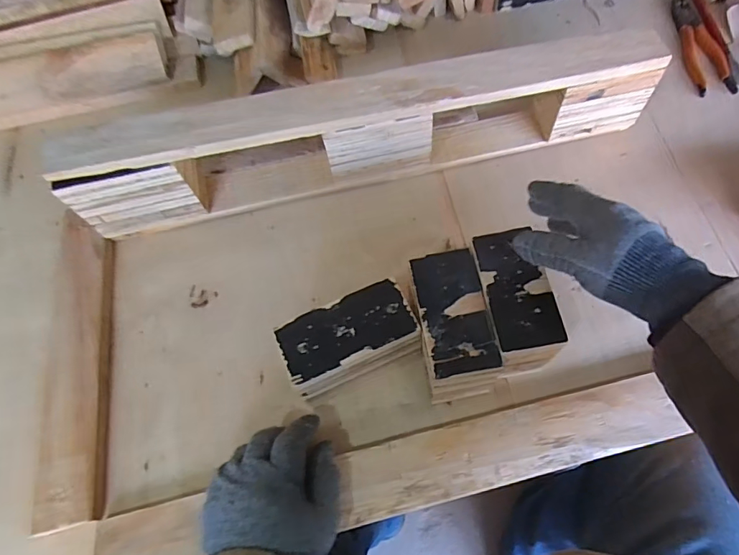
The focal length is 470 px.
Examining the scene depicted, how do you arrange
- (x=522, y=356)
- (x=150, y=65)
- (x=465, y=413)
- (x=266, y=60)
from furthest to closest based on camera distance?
(x=150, y=65) > (x=266, y=60) > (x=465, y=413) > (x=522, y=356)

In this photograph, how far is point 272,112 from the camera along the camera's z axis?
1.627 ft

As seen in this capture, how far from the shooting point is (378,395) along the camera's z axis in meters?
0.476

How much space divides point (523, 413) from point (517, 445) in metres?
0.030

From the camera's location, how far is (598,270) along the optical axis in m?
0.340

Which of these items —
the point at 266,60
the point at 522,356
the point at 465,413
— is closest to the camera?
the point at 522,356

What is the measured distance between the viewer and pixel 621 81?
1.640 feet

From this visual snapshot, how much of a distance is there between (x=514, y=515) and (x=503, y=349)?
60.1 cm

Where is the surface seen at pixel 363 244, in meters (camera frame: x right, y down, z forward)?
(-0.006, -0.039, 0.553)

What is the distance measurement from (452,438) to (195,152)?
1.231ft

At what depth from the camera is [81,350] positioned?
51.4cm

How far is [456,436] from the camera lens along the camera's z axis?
434mm

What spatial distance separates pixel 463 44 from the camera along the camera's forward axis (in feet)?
2.222

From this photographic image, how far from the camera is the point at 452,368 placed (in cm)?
38.8

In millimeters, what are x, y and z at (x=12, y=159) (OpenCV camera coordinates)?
(-459, -152, 660)

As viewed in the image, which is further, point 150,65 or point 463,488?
point 150,65

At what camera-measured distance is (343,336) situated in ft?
1.350

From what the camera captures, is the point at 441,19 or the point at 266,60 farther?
the point at 441,19

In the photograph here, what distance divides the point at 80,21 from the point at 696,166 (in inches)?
33.09

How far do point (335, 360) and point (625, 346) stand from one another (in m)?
0.296

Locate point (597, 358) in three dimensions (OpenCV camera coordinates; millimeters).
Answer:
(236, 84, 468)

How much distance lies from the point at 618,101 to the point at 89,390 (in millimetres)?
648

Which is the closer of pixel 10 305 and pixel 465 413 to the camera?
pixel 465 413
